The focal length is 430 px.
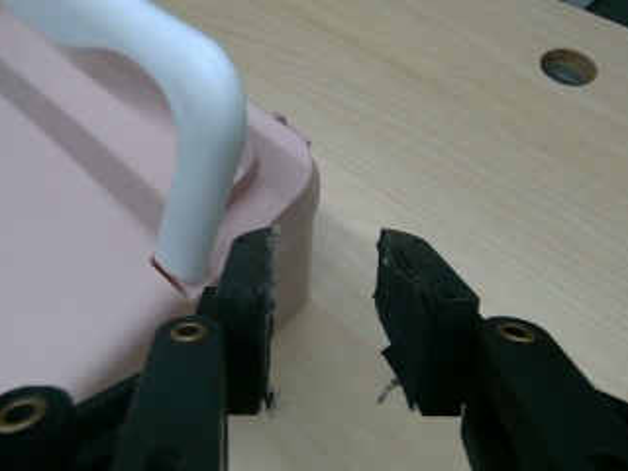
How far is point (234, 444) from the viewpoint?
259 mm

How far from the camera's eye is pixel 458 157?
1.176 ft

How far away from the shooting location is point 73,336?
0.473 feet

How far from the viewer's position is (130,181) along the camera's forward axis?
17.4 centimetres

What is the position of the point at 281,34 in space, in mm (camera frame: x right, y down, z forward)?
(-33, -202, 426)

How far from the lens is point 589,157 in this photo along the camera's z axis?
0.360 meters

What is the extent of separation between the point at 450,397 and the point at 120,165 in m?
0.156

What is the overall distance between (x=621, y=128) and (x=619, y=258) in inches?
4.92

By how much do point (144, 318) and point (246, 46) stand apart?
0.347 meters

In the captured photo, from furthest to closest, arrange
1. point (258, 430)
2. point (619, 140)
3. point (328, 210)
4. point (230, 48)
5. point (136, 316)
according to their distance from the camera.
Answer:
point (230, 48), point (619, 140), point (328, 210), point (258, 430), point (136, 316)

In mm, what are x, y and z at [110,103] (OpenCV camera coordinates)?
(-95, -62, 192)

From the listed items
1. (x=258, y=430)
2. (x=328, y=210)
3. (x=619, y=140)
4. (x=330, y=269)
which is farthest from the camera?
(x=619, y=140)

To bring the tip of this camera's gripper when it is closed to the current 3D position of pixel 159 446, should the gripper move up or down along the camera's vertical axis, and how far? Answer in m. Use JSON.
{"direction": "down", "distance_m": 0.018}

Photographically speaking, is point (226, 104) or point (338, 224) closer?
point (226, 104)

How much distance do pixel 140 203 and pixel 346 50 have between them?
31.5 centimetres

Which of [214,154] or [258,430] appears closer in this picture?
[214,154]

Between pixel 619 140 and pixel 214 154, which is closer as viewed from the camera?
pixel 214 154

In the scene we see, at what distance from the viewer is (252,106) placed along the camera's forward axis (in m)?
0.209

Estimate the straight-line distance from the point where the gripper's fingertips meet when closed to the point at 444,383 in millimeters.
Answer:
44

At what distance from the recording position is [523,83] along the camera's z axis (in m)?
0.397

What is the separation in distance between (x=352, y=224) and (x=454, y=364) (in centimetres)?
25.1

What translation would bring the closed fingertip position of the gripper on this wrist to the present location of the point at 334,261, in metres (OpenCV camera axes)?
(0.013, 0.013, 0.202)

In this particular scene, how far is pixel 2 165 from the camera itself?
176mm

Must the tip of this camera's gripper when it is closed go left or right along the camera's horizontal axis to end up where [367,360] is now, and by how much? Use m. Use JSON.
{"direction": "right", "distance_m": 0.033}

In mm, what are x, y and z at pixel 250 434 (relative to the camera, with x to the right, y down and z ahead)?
(-40, 124, 262)

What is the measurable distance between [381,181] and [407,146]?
4.3cm

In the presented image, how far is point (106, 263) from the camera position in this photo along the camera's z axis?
0.515 feet
